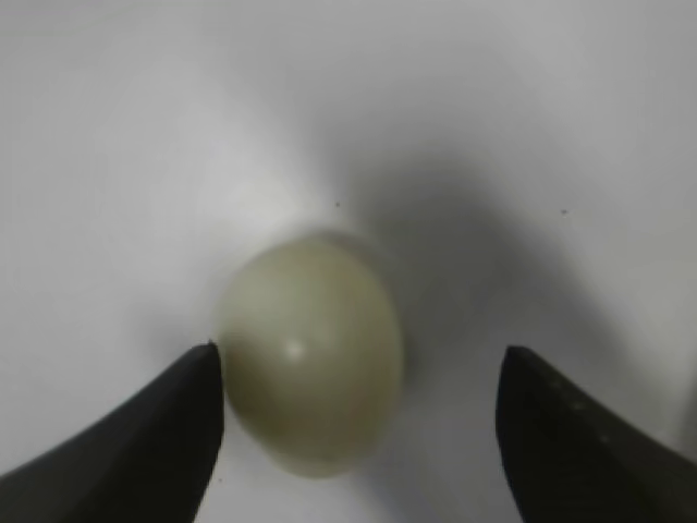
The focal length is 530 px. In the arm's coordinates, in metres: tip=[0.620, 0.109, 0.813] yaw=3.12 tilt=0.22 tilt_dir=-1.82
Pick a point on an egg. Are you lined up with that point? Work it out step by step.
Egg: pixel (310, 355)
Where the gripper would land: (356, 372)
Offset right in the image ≈ -0.011 m
Offset up in the image ≈ 0.005 m
Image right, in the arm's axes = (cos(yaw), sin(yaw)) = (cos(3.12), sin(3.12)) = (-1.000, 0.022)
Image up, in the arm's axes = (-sin(yaw), cos(yaw)) = (-0.022, -1.000)
Move = offset right * image right + offset up * image up = -0.011 * (-1.000, 0.022) + 0.005 * (-0.022, -1.000) = (0.011, -0.005) m
Goal = tip + move = (0.620, 0.109) + (0.011, -0.005) = (0.631, 0.104) m
Length of the move = sqrt(0.011^2 + (-0.005)^2) = 0.012 m
Lined up (within 0.02 m)? 0.012 < 0.02, so yes
